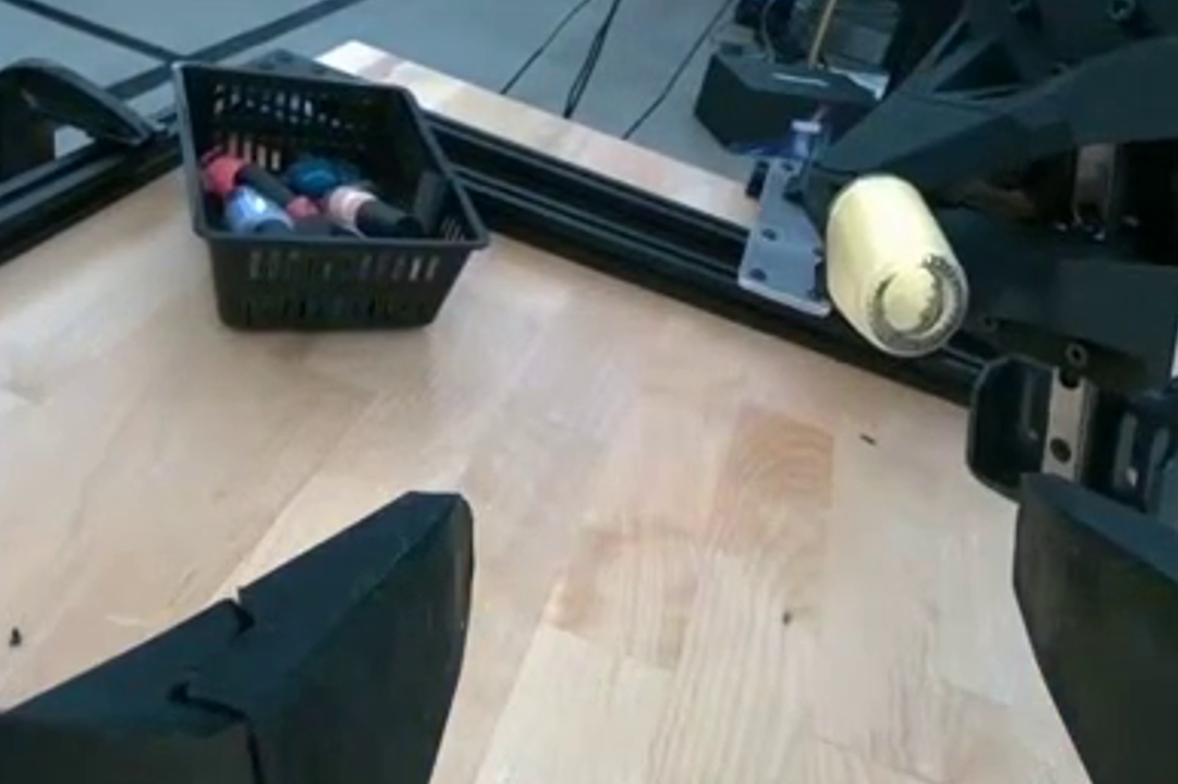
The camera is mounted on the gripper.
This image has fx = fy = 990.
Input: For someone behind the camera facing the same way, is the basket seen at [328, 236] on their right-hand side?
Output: No
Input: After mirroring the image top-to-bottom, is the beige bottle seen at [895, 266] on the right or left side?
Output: Right
